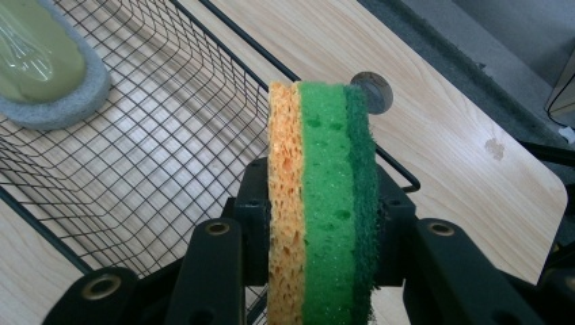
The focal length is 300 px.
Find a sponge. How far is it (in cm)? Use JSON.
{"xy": [322, 172], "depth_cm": 7.4}
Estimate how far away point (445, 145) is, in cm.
30.9
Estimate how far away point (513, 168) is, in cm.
32.2
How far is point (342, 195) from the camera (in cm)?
7.2
